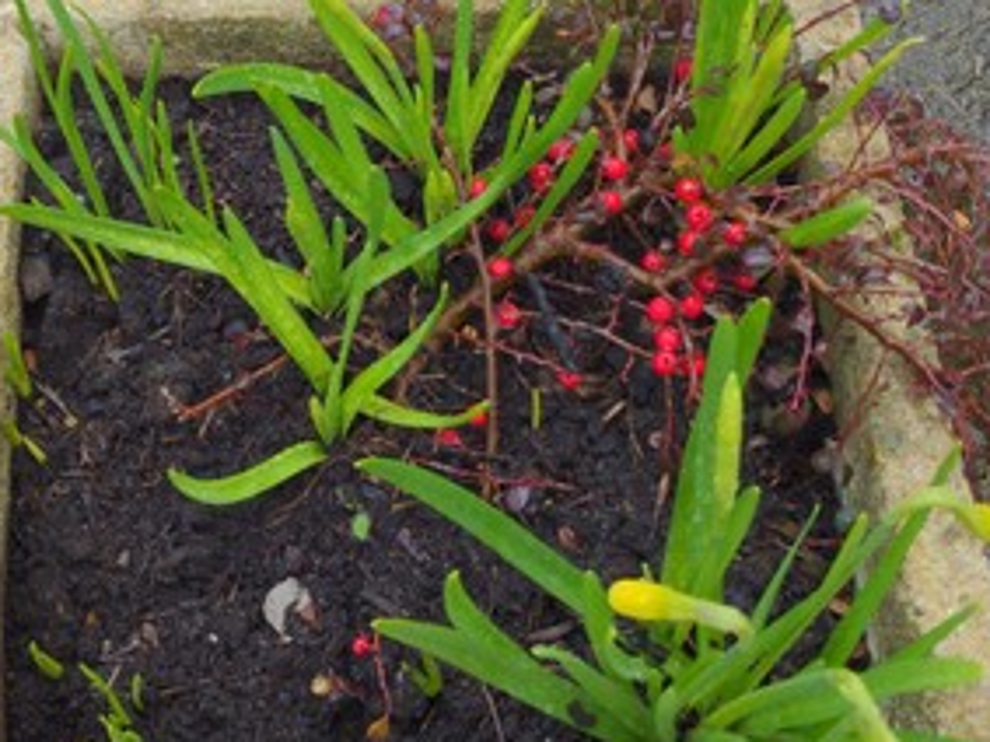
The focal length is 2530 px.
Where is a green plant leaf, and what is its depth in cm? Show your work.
Position in the image: (488, 530)
Opposite edges: (362, 460), (585, 593)
Apparent size = sqrt((585 - 362)^2 + (593 - 460)^2) = 260 px
Actual size: about 8.9 cm
Depth = focal length * actual size / apparent size = 2530 * 8.9 / 260 = 86.6 cm
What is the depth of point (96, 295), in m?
1.06
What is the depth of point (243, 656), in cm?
100.2
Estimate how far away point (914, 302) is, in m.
1.00
